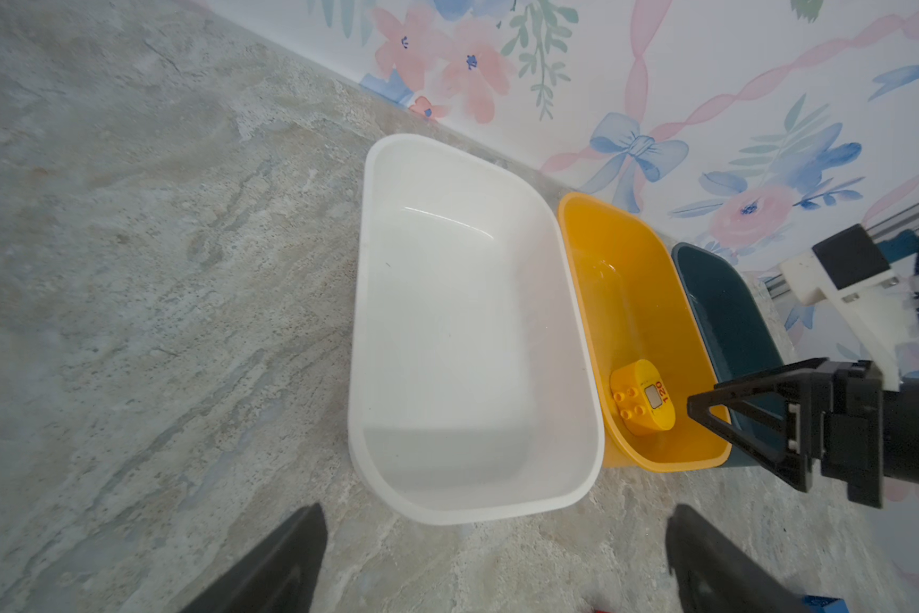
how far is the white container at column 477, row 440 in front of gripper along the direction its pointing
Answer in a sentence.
In the pointing direction, the distance still to close between the jaws and the white container is 0.134 meters.
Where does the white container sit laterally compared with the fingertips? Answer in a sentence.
In the left-right direction, the white container is displaced from the claw by 0.010 meters to the left.
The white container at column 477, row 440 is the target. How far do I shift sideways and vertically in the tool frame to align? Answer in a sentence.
To line the gripper up with the white container at column 477, row 440 in its own frame, it should move 0.010 meters to the left and 0.102 meters down.
